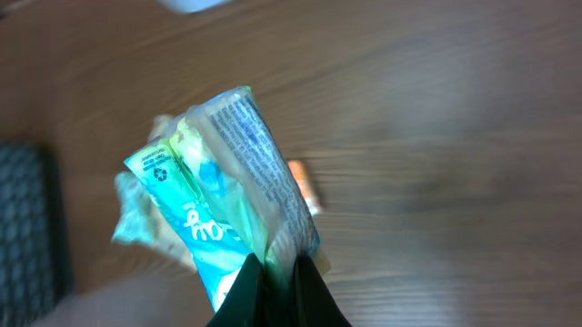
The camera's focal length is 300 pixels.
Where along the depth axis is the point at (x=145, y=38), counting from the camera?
494 mm.
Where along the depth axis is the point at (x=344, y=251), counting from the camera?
385 mm.
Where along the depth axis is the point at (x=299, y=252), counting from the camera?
90 mm.
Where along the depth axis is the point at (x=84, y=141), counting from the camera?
575 mm.
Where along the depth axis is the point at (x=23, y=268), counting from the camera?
539 mm.
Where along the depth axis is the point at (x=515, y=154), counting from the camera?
305 mm.
